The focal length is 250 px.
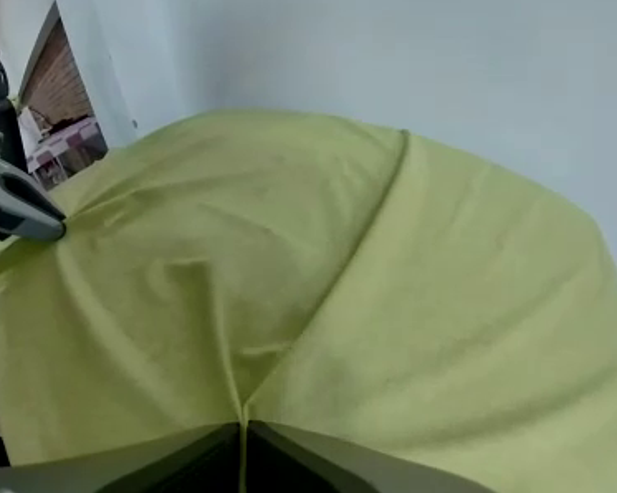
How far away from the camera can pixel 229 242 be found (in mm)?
202

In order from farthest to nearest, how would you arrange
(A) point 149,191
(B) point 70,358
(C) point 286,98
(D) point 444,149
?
1. (C) point 286,98
2. (D) point 444,149
3. (A) point 149,191
4. (B) point 70,358

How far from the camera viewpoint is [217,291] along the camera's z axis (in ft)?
0.542

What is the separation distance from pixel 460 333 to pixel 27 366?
30.8cm

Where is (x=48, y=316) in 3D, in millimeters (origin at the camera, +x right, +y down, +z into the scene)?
(-206, 46, 127)

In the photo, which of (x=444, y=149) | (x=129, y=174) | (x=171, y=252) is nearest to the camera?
(x=171, y=252)

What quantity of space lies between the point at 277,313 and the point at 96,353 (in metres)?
0.129

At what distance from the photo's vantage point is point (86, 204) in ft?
0.782

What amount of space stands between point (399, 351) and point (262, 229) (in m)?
0.142

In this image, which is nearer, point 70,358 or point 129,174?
point 70,358

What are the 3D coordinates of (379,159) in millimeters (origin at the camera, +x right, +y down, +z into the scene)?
(94, -115, 338)

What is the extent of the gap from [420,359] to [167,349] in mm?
156

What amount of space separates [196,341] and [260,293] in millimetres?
54

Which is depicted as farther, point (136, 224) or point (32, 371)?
point (136, 224)

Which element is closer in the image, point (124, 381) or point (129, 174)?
point (124, 381)

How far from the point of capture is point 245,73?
61.2 cm

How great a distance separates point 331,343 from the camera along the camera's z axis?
138mm

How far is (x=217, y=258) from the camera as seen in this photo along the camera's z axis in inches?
7.36

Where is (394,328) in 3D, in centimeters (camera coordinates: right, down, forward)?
(5.5, 4.8, 15.0)

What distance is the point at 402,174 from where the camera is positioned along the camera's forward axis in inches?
12.01

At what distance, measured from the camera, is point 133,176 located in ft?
0.960

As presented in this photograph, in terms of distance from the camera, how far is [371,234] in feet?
0.689

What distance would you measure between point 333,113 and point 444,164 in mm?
296
